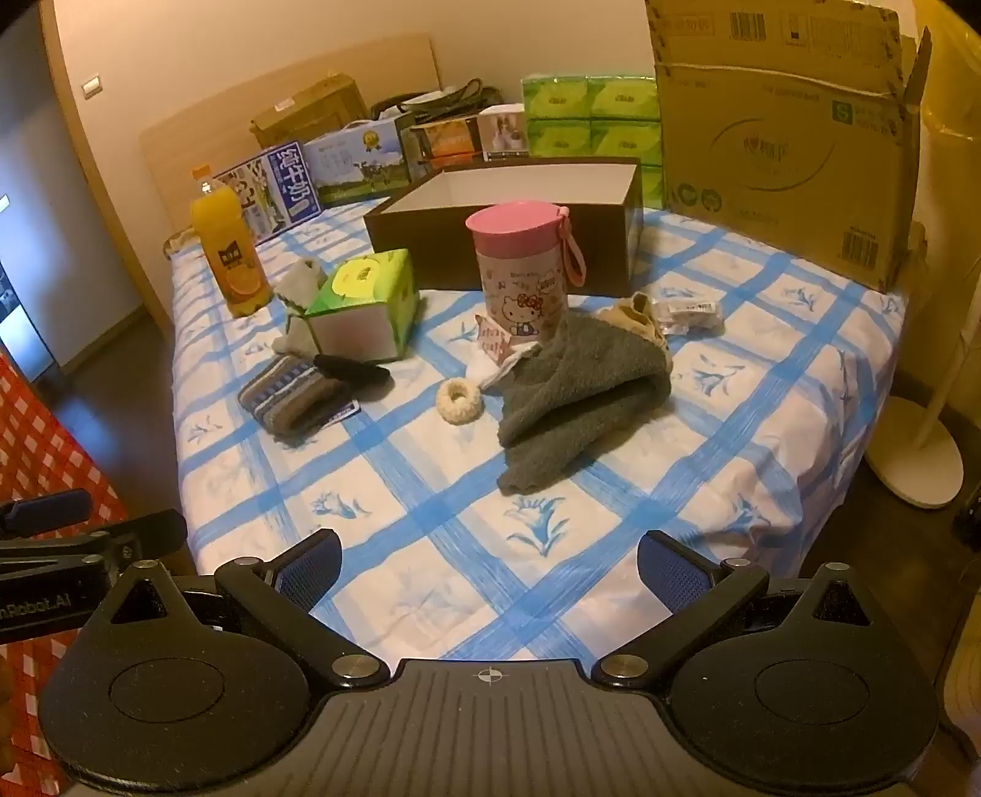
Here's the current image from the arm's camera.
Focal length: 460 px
In this photo, which way should my eyes move to go from the orange juice bottle near (x=227, y=251) to the cream scrunchie, right or left? Return JSON.
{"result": "right"}

Suppose the robot spins its wrist half a turn around the camera's viewing axis. Would the cream scrunchie then appear left or right of the orange juice bottle near (x=227, y=251)? Return JSON.
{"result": "left"}

Nudging the pale grey cloth near (x=301, y=282) so it sits further from the image's vertical centre line means moving it which way, right or left? Return JSON.
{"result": "left"}

If you swept your gaze across the photo from one side edge to the other, which edge, left or right, should you start from to reach the pale grey cloth near (x=301, y=282) as late as possible? Return JSON.
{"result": "right"}

